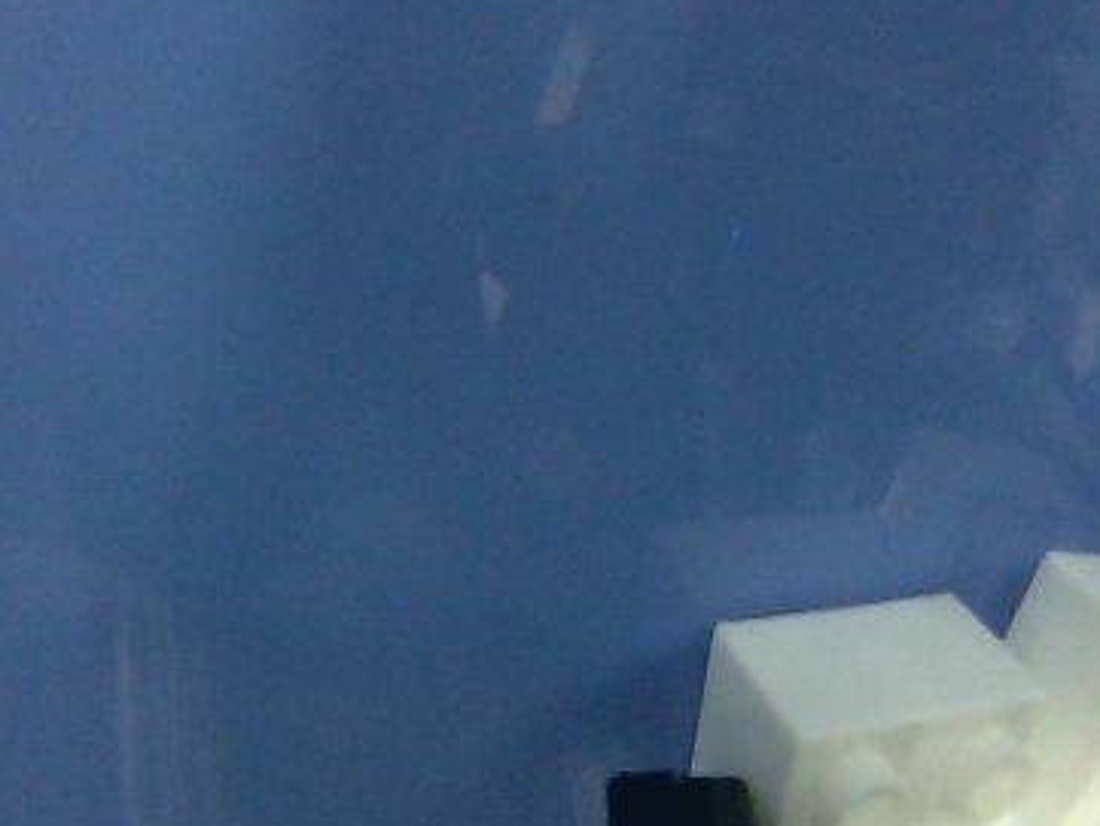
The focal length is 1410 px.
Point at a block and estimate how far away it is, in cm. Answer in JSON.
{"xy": [872, 726], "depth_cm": 14.3}
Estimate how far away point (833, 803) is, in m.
0.143
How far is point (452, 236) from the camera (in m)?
0.130
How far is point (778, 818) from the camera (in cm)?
14.5
